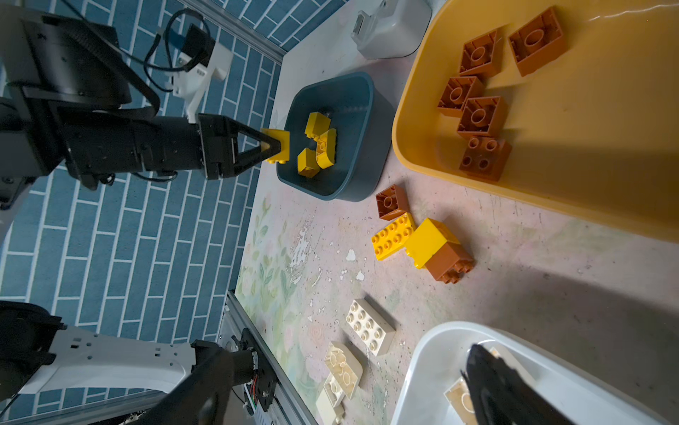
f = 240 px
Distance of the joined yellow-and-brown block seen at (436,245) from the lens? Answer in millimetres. 234 mm.
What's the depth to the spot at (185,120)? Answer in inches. 10.1 in.
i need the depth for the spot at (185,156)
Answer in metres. 0.262 m.
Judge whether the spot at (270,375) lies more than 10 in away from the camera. Yes.
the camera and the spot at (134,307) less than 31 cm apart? No.
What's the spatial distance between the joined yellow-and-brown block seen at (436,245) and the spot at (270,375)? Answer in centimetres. 43.5 cm.
